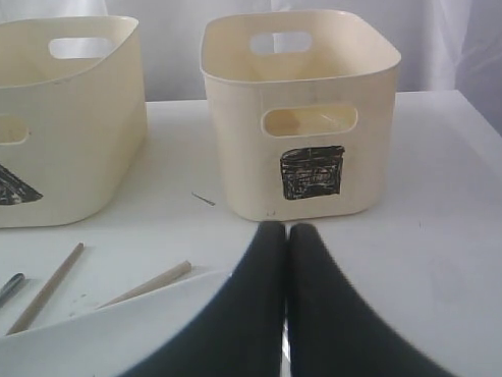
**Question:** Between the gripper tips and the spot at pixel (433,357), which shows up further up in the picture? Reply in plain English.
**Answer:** The gripper tips are further up in the picture.

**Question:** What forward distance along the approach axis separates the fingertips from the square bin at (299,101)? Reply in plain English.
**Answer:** Along the tool axis, the square bin at (299,101) sits beyond the tool tip by 10 inches.

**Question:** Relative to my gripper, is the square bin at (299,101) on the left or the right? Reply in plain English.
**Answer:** In the photo, the square bin at (299,101) is found to the right of the gripper.

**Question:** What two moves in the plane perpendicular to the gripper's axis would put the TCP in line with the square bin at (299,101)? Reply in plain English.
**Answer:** Aligning the claw with the square bin at (299,101) in the tool frame takes 1 inch right and 2 inches down.

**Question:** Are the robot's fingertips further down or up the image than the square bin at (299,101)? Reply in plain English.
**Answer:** The robot's fingertips are further down in the image.

